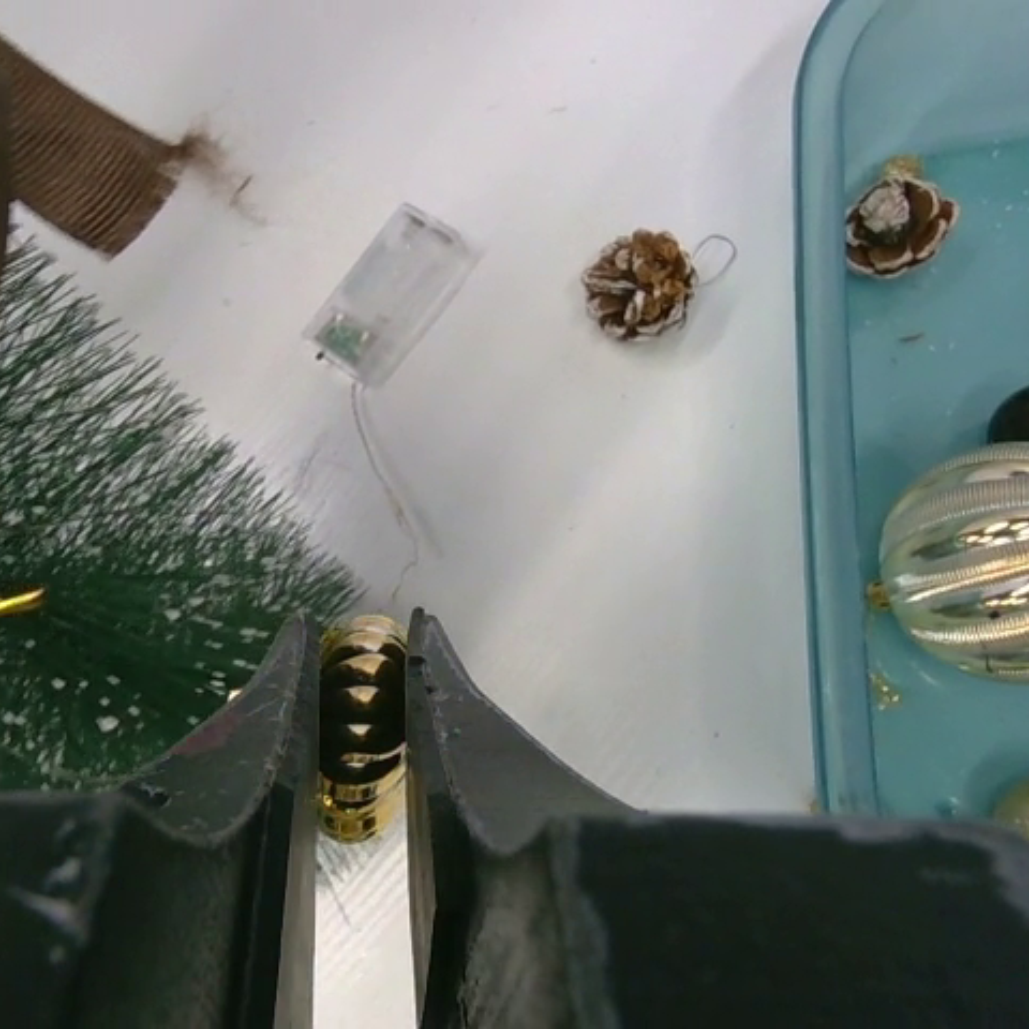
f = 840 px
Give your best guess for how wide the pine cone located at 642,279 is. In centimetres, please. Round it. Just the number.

4

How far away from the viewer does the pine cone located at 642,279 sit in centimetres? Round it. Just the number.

32

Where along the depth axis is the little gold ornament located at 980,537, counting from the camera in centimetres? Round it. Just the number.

25

